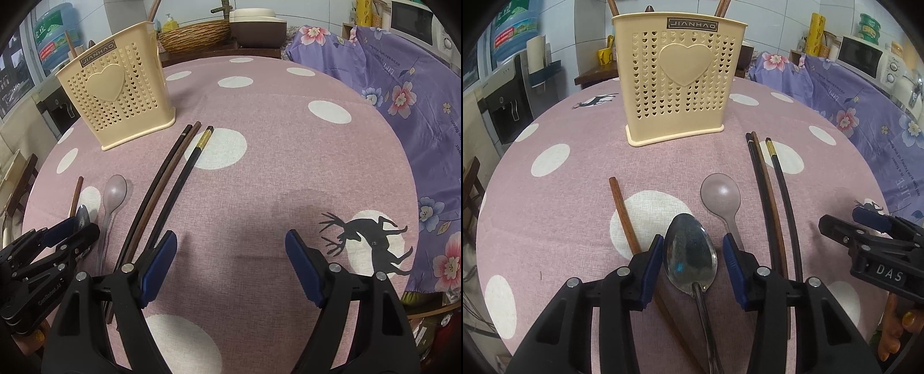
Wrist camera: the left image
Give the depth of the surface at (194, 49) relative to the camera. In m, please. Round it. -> ~0.61 m
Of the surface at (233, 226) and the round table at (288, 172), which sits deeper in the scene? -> The round table at (288, 172)
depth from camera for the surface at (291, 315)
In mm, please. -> ~90 mm
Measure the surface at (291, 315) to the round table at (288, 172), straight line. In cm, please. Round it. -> ~12 cm
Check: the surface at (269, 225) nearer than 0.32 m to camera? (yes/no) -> Yes
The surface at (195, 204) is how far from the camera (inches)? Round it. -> ~6 in
